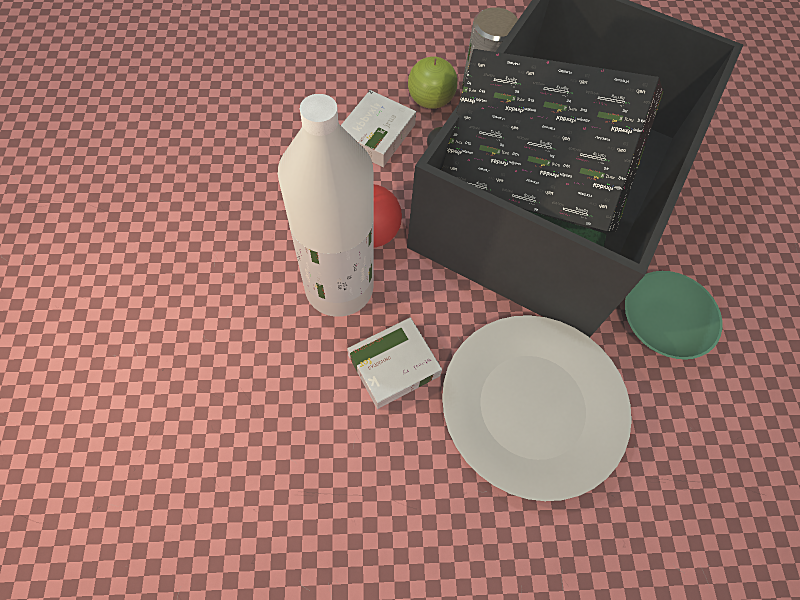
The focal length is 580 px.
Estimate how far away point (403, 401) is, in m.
0.683
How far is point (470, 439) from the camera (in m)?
0.653
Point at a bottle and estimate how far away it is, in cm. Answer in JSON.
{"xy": [329, 209], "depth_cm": 51.9}
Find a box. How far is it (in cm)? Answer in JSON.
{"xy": [394, 362], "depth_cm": 67.5}
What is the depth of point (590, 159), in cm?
59.3
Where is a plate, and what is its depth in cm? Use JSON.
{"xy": [536, 408], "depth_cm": 68.2}
